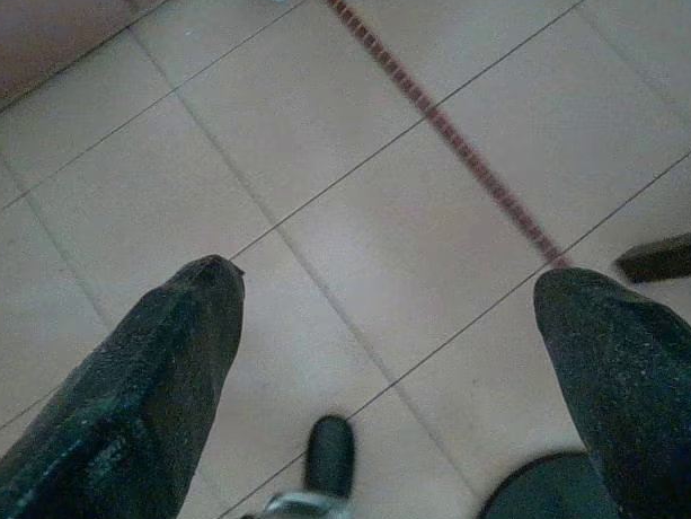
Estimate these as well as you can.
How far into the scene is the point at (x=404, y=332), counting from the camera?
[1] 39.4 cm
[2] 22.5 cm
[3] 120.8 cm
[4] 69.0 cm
4
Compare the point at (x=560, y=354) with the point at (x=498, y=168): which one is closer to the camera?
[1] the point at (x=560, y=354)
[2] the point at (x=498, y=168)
1
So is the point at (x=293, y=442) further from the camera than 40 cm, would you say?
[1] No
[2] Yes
2
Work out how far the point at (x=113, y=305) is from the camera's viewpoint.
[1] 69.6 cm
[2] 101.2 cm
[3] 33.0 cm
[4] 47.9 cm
1
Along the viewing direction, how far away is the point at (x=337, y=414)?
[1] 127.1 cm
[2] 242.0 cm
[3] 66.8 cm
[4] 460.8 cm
3
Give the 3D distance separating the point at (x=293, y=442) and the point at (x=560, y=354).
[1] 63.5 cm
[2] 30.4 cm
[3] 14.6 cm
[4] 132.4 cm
1
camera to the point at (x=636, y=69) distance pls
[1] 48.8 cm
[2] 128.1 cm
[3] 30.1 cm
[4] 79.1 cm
4
